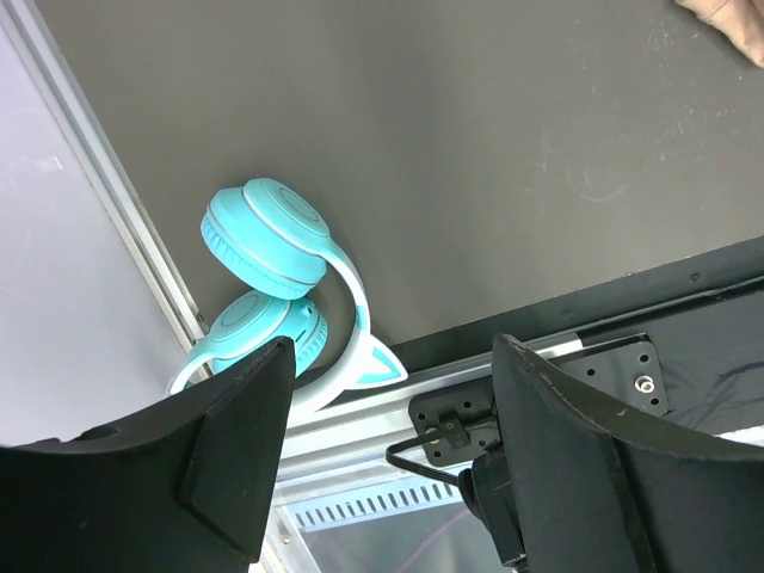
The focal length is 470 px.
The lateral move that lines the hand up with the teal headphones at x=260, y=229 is 8.0 centimeters to the left.
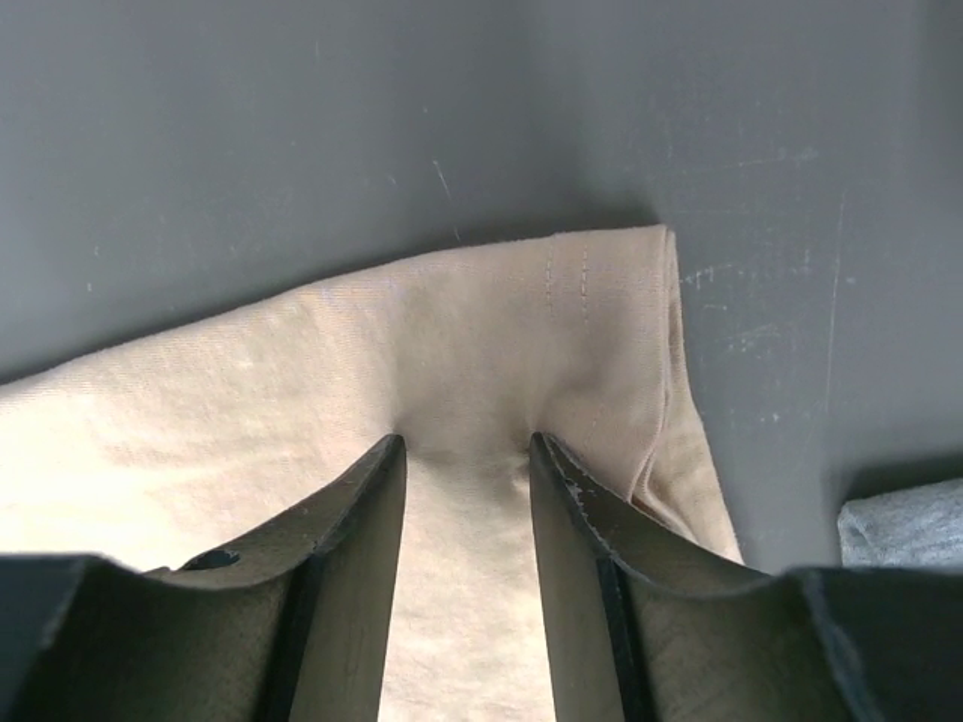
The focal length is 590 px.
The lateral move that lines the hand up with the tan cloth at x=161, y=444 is 8.7 centimeters to the left.
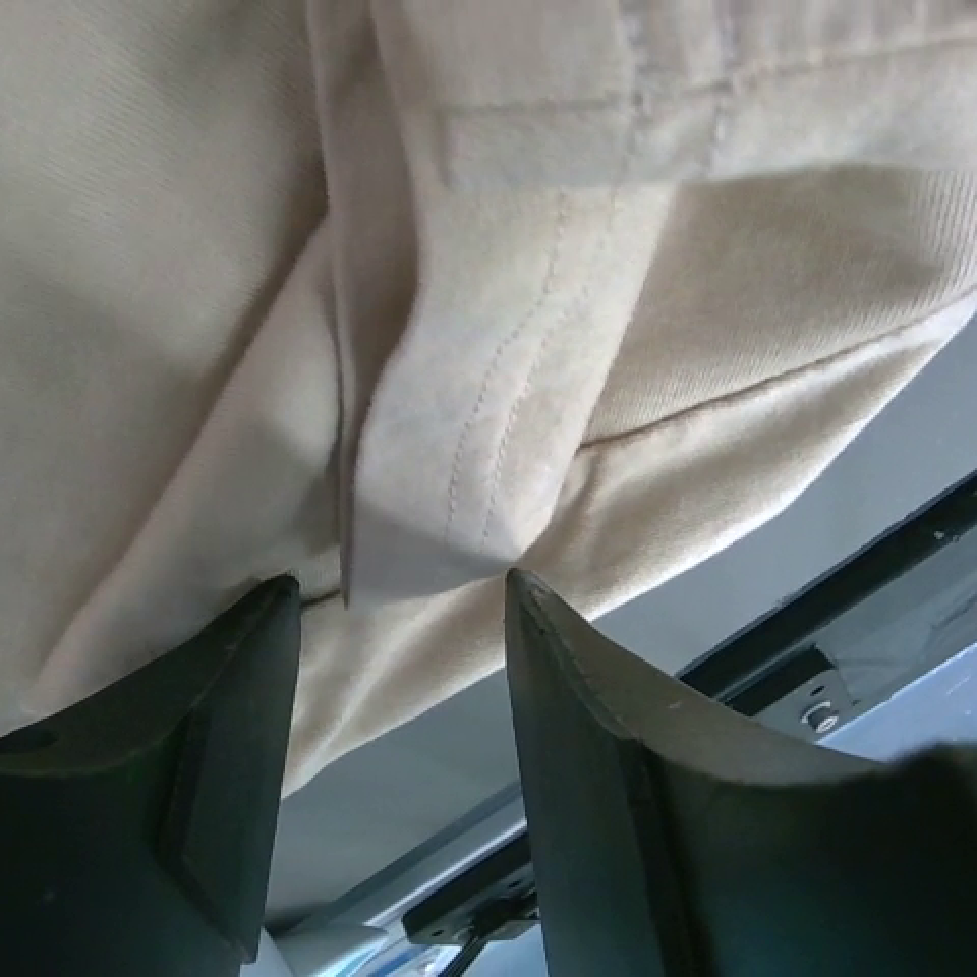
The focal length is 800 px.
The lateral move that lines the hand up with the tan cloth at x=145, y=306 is 2.8 centimeters to the left.
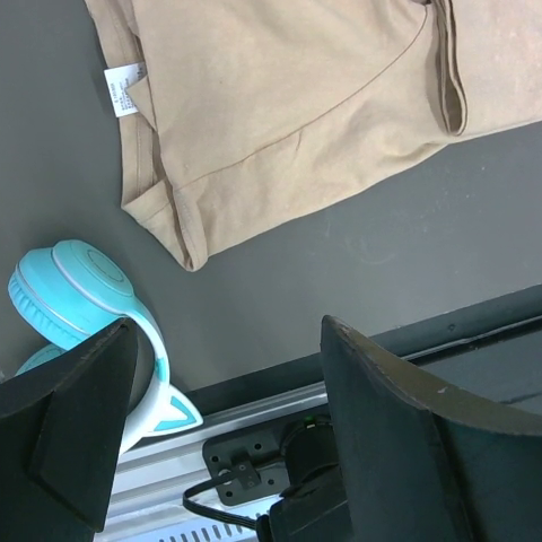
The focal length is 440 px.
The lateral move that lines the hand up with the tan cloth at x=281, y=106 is 3.8 centimeters to the right.
